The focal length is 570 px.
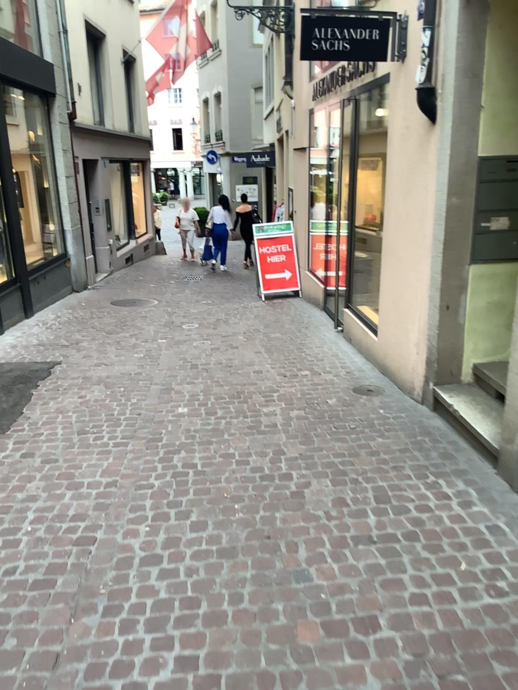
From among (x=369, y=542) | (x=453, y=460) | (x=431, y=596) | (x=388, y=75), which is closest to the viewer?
(x=431, y=596)

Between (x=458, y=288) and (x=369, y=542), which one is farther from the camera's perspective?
(x=458, y=288)

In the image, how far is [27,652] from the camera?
202 centimetres

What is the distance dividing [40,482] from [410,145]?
3.40 metres

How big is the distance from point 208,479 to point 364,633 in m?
1.37

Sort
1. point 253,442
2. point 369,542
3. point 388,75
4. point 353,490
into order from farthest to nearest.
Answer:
point 388,75 → point 253,442 → point 353,490 → point 369,542

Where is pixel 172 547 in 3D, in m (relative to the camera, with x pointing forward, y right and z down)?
(2.59, -0.39, 0.95)

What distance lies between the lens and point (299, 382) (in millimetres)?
4824

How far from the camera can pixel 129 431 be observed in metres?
3.93

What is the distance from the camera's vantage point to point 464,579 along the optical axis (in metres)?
2.30

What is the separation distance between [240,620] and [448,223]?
271cm

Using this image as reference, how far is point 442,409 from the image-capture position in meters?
4.00

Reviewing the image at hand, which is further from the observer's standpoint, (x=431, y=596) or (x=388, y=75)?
(x=388, y=75)

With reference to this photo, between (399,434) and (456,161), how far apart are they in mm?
1763

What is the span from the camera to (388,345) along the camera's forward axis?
4809 millimetres

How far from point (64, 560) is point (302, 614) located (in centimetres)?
108

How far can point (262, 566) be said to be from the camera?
2430mm

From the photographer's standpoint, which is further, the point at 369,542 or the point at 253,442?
the point at 253,442

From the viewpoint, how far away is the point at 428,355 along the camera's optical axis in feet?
13.0

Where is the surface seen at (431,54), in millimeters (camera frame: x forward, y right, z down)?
(3605, 1095, -1788)

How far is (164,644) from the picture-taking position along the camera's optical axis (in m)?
2.04

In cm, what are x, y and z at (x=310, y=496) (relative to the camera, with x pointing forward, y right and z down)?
(298, 27, 83)

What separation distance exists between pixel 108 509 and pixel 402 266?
9.33ft
